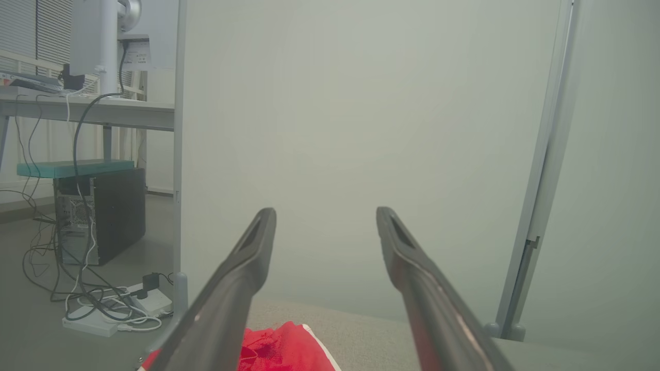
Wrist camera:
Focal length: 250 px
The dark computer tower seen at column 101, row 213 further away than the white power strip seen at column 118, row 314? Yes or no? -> yes
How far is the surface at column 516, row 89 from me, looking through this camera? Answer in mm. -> about 604 millimeters
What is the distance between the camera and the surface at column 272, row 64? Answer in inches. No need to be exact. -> about 26 inches
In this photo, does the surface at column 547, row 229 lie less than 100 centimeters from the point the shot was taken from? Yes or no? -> yes
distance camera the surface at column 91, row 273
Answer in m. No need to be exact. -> about 1.17 meters
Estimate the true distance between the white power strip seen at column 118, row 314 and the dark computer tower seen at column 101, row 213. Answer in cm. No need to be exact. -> about 61 centimeters
